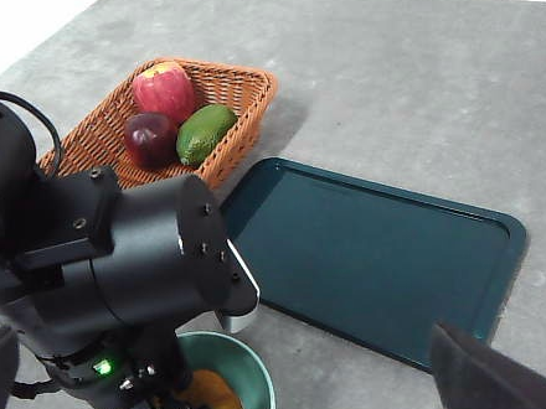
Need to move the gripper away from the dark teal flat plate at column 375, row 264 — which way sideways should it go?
Left
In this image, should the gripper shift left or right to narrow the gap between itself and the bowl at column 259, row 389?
Right
